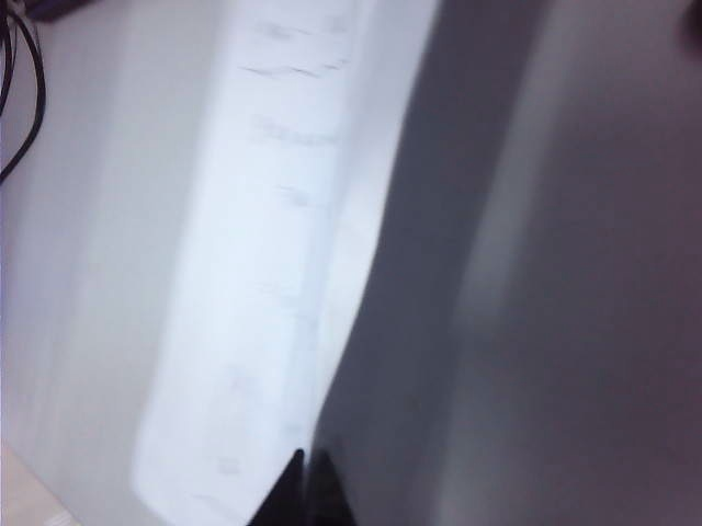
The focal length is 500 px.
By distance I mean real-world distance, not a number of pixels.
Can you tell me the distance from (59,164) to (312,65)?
0.244 meters

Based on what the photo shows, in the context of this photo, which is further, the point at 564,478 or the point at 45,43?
the point at 45,43

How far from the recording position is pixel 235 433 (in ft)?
0.756

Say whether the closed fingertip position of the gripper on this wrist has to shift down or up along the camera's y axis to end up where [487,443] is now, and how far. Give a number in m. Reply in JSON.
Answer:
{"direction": "down", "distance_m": 0.021}

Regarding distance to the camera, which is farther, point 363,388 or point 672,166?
point 363,388

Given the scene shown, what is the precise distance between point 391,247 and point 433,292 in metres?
0.024

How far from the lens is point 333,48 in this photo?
0.203 m

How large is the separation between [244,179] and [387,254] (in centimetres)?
9.0

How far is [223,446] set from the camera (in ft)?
0.772

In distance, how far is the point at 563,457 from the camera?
147mm

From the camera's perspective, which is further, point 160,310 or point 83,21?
point 83,21

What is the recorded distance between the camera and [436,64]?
0.174 meters

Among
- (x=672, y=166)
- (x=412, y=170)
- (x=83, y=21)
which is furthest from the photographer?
(x=83, y=21)

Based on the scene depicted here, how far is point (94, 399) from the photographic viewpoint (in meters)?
0.311

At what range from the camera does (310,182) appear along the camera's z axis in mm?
209

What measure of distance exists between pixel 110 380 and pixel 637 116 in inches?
11.81

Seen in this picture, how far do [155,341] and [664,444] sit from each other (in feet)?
0.786

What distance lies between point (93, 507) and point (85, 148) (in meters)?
0.229

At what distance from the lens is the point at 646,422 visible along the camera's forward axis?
0.135m

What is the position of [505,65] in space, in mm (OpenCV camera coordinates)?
(47, -63, 160)

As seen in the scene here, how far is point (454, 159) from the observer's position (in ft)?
0.556

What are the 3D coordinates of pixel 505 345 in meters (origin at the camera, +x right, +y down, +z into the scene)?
(0.047, 0.027, 0.158)

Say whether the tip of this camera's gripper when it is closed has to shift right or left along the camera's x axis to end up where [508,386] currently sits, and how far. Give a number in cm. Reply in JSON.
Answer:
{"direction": "right", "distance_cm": 5.6}

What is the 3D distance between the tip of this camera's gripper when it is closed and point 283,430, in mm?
124

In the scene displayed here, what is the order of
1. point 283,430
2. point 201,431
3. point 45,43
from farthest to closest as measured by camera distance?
point 45,43 → point 201,431 → point 283,430

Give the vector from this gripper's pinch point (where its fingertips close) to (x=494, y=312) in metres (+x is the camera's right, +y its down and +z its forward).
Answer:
(0.053, -0.021, 0.065)

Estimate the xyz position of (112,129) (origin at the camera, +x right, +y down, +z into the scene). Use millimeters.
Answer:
(-153, -82, 314)
